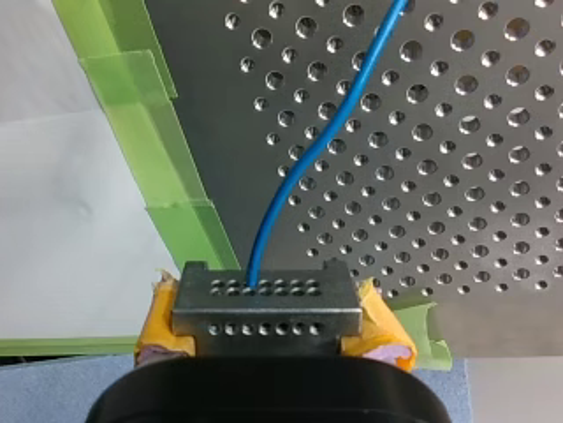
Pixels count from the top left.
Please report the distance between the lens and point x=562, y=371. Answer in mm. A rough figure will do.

around 479mm

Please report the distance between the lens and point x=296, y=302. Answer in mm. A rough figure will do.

around 113mm

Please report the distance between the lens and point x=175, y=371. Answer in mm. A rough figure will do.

around 87mm

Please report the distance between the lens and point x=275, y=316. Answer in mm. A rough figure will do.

around 111mm

